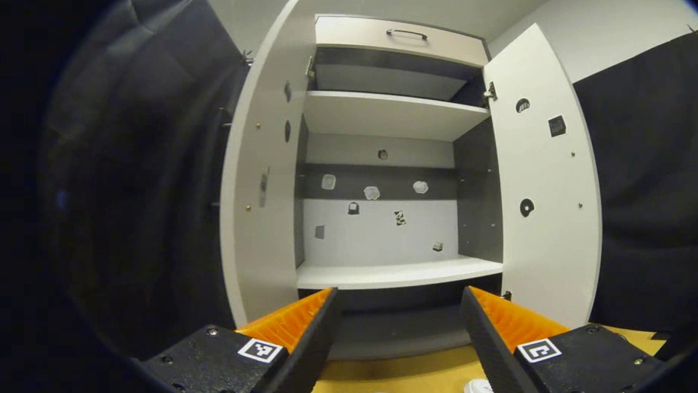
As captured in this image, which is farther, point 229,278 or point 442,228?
point 442,228

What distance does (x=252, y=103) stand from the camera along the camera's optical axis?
21.3 cm

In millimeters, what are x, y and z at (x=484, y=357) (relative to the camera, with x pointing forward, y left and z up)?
(78, -57, -90)

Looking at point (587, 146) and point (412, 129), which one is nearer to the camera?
point (587, 146)

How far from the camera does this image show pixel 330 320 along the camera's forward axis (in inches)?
5.14

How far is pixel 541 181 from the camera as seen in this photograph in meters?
0.340

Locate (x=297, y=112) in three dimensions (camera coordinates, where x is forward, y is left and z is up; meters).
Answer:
(0.431, 0.103, 0.176)

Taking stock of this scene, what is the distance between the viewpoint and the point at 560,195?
291mm

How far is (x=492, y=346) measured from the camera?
7.3 cm

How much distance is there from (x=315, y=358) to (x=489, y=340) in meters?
0.081

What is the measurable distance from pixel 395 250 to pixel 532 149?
1.647 feet

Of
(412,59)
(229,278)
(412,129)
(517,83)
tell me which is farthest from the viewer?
(412,129)

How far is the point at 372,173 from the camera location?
0.730 m

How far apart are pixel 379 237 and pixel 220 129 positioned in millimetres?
798

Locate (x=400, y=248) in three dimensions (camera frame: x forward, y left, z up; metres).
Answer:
(0.713, -0.150, -0.181)

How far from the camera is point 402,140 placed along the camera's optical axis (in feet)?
2.428

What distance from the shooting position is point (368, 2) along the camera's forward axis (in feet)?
4.731

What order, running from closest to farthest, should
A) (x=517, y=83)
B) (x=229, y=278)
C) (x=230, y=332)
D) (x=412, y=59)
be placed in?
(x=230, y=332)
(x=229, y=278)
(x=517, y=83)
(x=412, y=59)

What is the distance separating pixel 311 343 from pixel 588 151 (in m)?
0.418

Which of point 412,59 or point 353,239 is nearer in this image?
point 412,59

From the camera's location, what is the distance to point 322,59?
57.6 centimetres

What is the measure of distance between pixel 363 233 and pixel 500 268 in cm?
39.8

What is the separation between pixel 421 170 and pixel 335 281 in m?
0.474
